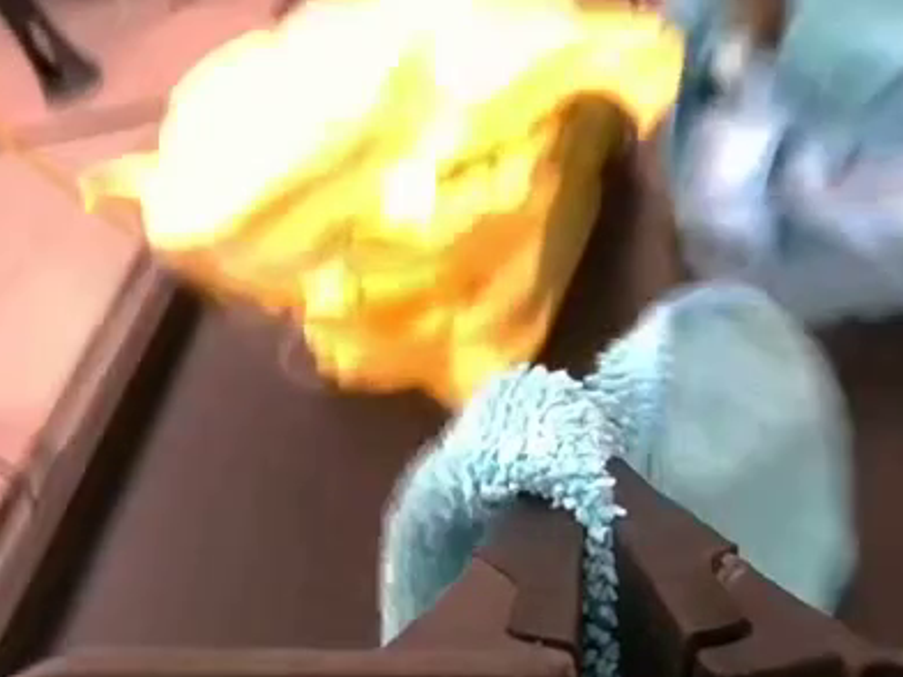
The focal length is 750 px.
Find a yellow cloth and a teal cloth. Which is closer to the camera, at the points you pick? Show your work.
Yellow cloth: at (362, 187), depth ~ 28.9 cm
Teal cloth: at (706, 404), depth ~ 15.2 cm
Depths: 15.2 < 28.9
Closer to the camera: teal cloth
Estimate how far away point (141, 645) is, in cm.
30.9
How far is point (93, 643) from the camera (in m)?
0.32
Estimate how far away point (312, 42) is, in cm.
30.9
